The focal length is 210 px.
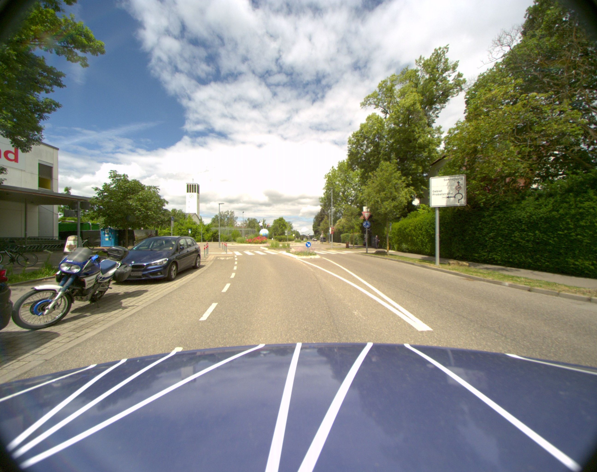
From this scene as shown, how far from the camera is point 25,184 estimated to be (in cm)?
1893

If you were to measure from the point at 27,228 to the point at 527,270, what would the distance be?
108 ft

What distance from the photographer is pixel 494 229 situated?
11188mm

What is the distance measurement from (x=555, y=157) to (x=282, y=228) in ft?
221

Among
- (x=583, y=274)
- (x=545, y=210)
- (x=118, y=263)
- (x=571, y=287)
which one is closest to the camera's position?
(x=118, y=263)

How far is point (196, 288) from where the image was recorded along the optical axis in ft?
22.6

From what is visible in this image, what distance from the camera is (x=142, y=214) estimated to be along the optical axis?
687 inches

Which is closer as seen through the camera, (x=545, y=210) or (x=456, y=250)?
(x=545, y=210)

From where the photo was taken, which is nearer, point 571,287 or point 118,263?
point 118,263

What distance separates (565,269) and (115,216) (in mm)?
25644

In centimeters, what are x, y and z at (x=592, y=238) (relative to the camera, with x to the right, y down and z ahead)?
(1041, 0, 746)

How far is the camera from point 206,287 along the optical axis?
275 inches

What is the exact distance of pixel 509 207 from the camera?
10741mm

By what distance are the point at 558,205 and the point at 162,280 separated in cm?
1539

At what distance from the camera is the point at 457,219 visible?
45.0 feet

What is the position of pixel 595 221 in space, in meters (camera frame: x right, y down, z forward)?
(10.38, -0.59, 7.35)

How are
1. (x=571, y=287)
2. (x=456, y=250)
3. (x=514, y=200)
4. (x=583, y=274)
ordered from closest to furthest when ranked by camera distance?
(x=571, y=287) → (x=583, y=274) → (x=514, y=200) → (x=456, y=250)

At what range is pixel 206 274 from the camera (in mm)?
9205

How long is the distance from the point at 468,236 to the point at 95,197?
27.5 m

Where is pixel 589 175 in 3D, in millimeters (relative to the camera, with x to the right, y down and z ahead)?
(11264, -2427, 8140)

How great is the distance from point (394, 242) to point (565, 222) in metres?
15.4

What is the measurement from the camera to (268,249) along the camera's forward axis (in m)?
23.8

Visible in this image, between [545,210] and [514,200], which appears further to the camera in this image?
[514,200]
